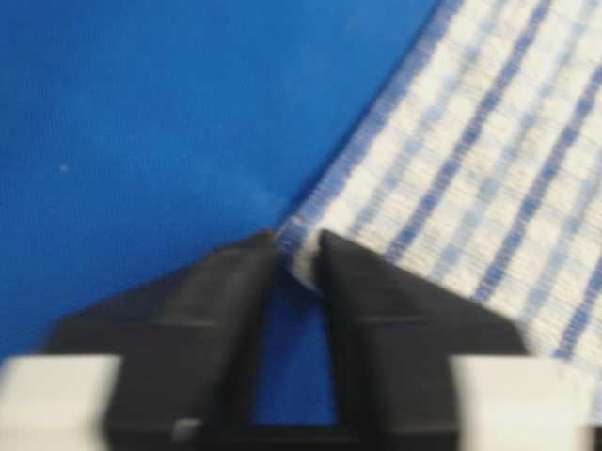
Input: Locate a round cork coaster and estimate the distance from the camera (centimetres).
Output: This image doesn't seem to have a round cork coaster in it.
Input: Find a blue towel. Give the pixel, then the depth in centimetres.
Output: (470, 160), 18 centimeters
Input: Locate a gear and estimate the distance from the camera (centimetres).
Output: I can't see the gear here.
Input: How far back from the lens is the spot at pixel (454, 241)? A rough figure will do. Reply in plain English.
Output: I'd say 18 centimeters.
